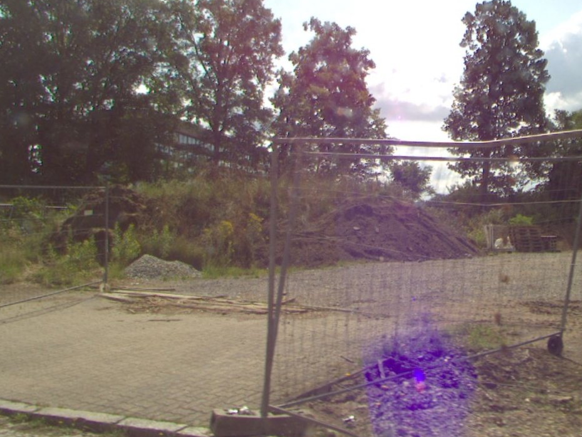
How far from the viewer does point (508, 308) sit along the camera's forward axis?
9.01m

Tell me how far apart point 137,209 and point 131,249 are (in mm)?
3287

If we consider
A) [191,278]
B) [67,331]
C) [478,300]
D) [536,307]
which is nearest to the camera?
[67,331]

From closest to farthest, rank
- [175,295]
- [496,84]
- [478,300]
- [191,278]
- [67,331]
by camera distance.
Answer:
[67,331] < [478,300] < [175,295] < [191,278] < [496,84]

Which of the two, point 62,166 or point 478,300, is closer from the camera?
point 478,300

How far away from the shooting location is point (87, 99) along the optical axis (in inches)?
2908

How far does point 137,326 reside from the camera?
8.75 meters

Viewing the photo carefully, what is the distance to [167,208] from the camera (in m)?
19.6

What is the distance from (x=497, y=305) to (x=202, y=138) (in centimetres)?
5799

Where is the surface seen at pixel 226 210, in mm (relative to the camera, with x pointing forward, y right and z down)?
(20313, -1963, -230)

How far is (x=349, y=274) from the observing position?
14.8m

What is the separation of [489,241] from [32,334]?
65.4 feet

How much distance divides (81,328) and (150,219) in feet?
36.6

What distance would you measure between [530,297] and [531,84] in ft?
163

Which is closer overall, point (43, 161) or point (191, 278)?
point (191, 278)

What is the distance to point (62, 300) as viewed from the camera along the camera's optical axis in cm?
1167

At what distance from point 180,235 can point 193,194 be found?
1984 millimetres

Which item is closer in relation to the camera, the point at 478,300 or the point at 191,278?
the point at 478,300

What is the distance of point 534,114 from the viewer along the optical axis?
52229 millimetres

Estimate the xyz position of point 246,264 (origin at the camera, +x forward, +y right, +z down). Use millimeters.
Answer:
(18210, -1211, 1265)

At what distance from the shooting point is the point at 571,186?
49.7 metres

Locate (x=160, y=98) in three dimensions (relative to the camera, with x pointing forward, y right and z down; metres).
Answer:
(70.86, -13.92, -12.70)

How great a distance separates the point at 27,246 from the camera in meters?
17.7
